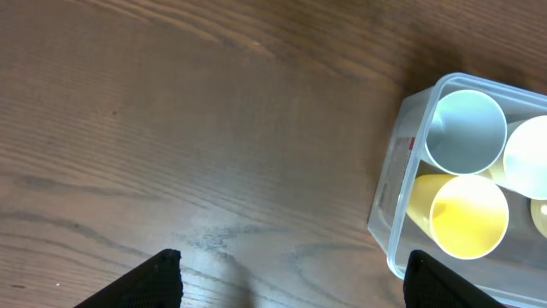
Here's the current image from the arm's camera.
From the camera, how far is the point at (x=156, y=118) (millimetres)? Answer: Roughly 357 millimetres from the viewpoint.
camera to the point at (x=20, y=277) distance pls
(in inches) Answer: The point at (x=20, y=277) sits about 14.4 inches away.
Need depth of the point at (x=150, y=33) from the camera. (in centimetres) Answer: Maybe 35.0 centimetres.
